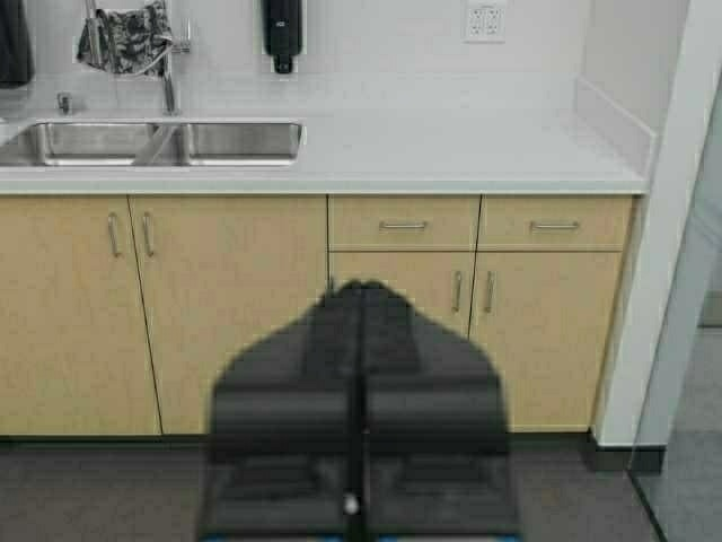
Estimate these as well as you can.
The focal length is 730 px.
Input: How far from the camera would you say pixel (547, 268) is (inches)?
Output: 64.5
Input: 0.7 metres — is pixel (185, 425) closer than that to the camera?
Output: no
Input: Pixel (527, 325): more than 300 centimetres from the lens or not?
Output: no
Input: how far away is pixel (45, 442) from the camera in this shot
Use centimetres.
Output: 183.4
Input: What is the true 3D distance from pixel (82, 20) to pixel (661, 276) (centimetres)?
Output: 157.3
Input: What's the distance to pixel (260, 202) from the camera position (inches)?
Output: 60.6
